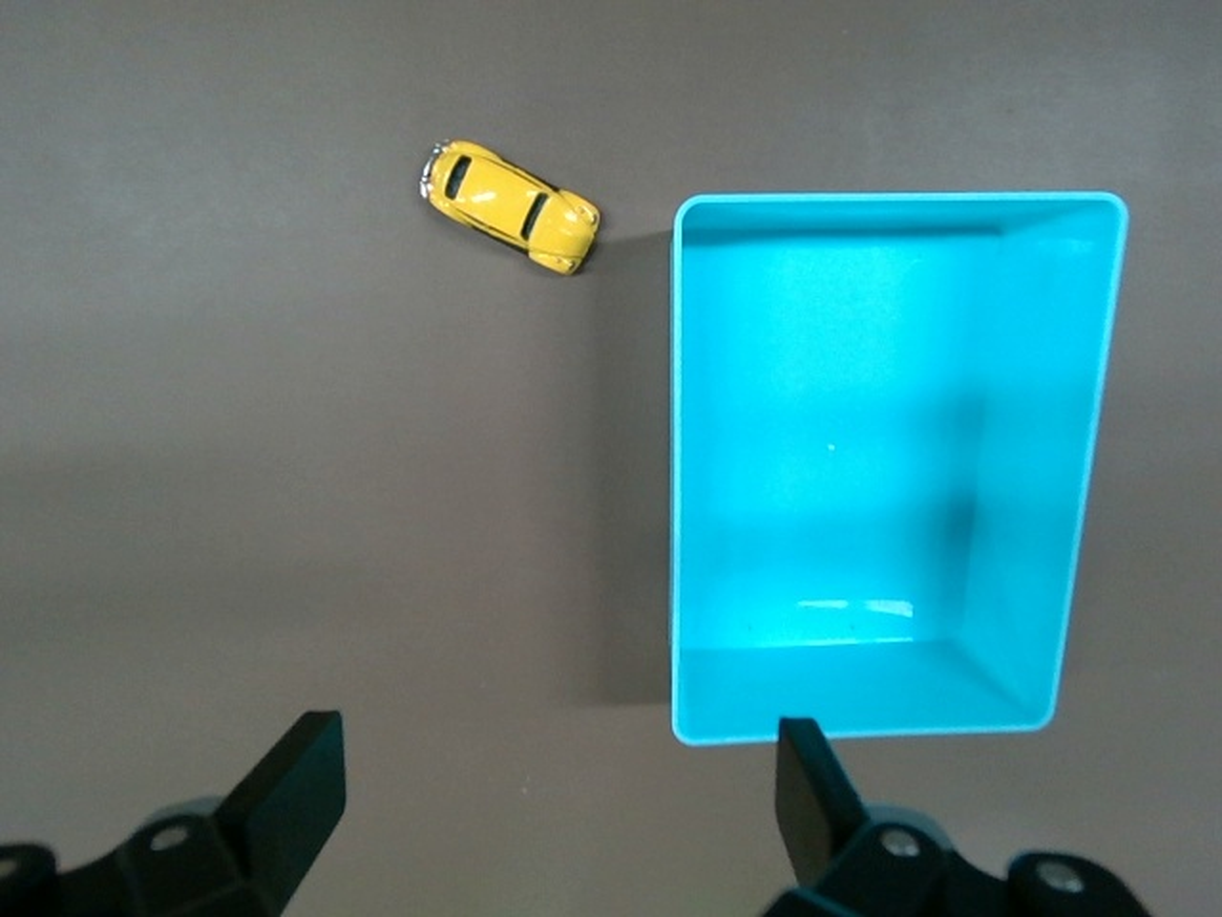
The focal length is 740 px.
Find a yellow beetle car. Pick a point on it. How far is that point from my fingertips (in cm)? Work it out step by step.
Where the fingertips would meet: at (567, 730), depth ≈ 16.4 cm
Yellow beetle car: at (506, 207), depth ≈ 44.1 cm
Forward = object depth − fingertip depth = 44.1 − 16.4 = 27.7 cm
Right of the fingertips ≈ -5.4 cm
Down from the fingertips ≈ -21.2 cm
Straight-line distance = √(forward² + right² + down²) = √(27.7² + (-5.4)² + (-21.2)²) = 35.3 cm
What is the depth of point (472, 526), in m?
0.520
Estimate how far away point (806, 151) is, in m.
0.471
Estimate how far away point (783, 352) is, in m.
0.500
